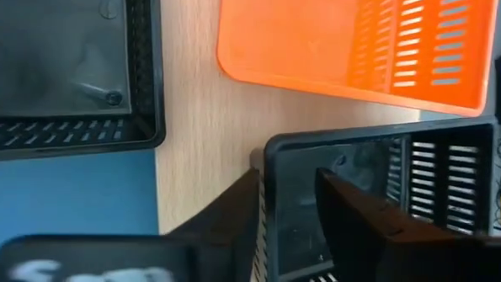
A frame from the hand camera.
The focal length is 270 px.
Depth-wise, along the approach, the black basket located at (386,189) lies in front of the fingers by 3 in.
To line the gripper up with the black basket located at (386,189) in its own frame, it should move 3 in to the right and 2 in down.
